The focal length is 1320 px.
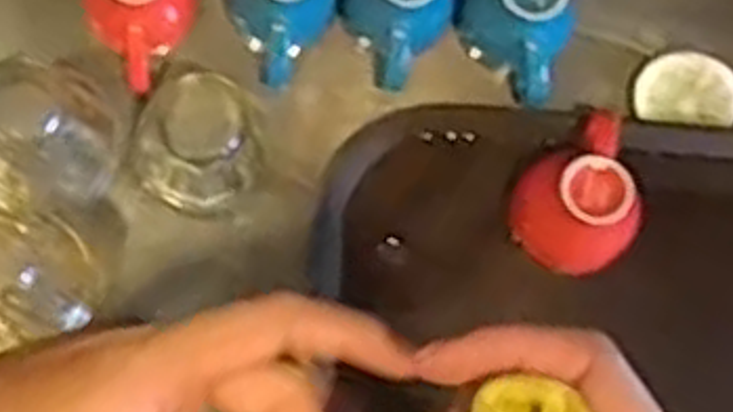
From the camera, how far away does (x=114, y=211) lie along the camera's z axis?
72.6 centimetres

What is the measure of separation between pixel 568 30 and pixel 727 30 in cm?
9.7

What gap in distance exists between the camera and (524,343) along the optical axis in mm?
378

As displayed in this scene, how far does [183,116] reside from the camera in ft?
2.145

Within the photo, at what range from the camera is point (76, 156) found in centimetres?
63.7

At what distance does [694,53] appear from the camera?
2.489 ft

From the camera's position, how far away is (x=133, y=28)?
69.4cm

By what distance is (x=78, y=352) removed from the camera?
1.234 feet

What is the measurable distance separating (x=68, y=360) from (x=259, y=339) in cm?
5.6

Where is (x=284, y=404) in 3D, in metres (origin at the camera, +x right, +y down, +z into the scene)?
(-0.026, 0.061, 0.412)

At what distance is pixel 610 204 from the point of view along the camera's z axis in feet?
2.234

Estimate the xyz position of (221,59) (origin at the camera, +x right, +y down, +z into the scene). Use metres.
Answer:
(-0.088, -0.089, 0.796)

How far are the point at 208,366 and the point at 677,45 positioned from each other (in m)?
0.455

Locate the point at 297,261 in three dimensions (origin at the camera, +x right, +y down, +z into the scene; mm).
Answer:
(-39, 31, 747)

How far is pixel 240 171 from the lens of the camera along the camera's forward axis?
27.26 inches
